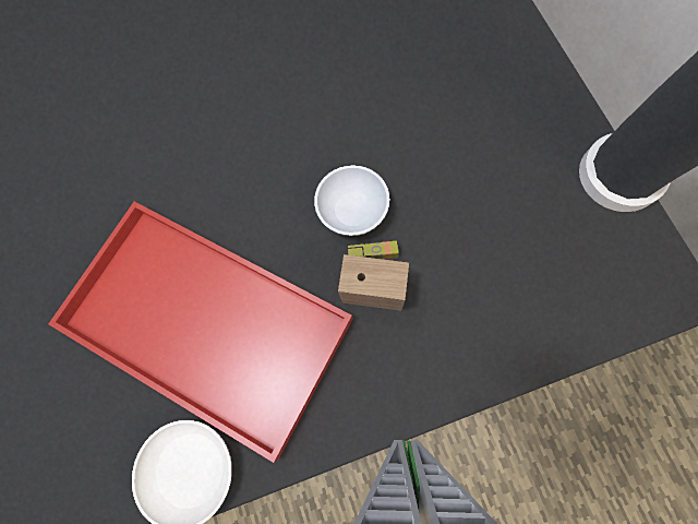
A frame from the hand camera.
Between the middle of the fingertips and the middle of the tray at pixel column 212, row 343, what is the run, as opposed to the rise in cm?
22

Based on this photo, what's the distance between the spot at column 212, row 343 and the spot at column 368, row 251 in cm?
19

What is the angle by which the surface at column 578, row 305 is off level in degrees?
0

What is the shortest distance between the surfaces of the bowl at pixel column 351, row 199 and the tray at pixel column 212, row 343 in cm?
7

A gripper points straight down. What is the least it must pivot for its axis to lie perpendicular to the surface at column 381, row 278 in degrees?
0

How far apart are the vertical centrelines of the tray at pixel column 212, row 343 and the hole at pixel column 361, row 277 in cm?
18

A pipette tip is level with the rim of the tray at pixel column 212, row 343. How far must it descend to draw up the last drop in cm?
2

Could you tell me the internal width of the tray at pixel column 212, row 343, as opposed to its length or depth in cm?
15

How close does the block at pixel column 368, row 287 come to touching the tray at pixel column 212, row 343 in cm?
1

